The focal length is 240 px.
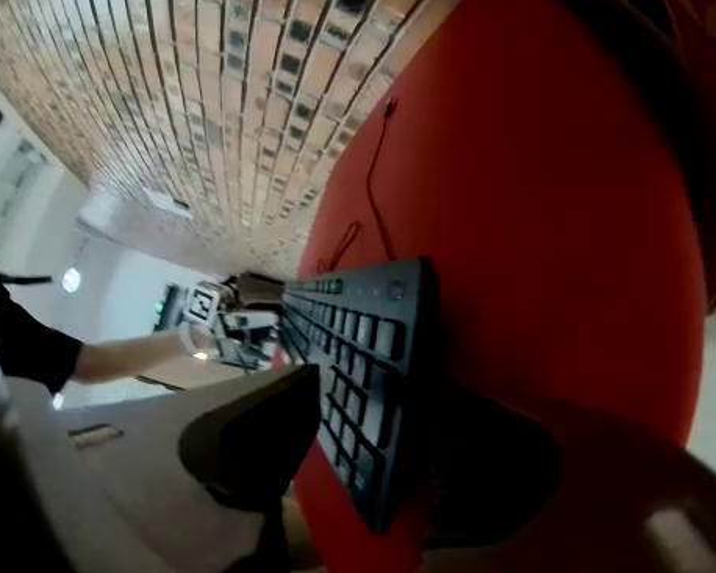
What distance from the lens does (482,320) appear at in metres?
0.100

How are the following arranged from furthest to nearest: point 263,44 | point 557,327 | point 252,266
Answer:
1. point 252,266
2. point 263,44
3. point 557,327

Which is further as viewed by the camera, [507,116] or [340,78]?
[340,78]

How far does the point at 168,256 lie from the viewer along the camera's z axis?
4026mm

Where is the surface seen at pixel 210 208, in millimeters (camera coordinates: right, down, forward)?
(-848, -423, 1176)

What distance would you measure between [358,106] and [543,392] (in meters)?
0.554

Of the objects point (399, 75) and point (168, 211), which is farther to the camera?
point (168, 211)

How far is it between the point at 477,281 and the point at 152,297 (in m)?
7.521

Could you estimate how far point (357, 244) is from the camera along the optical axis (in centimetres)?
26.1

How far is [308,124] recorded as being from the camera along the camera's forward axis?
494mm

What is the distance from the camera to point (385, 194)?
9.14 inches

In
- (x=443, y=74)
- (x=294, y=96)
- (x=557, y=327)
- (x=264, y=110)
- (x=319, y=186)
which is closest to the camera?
(x=557, y=327)

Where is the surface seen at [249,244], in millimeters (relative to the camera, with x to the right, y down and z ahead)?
(-868, -320, 1768)

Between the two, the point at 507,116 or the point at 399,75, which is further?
the point at 399,75

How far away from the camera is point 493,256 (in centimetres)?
10.1

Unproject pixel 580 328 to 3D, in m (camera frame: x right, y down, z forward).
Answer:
(0.074, 0.017, 0.062)

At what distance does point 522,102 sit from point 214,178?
107.1 centimetres

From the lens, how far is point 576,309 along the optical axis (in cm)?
6.4

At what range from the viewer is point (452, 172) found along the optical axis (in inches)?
5.52

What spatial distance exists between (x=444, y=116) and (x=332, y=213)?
0.296 metres

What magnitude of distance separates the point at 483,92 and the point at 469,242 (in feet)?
0.389

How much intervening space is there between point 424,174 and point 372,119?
1.040 feet

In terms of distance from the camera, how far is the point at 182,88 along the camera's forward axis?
0.391 meters
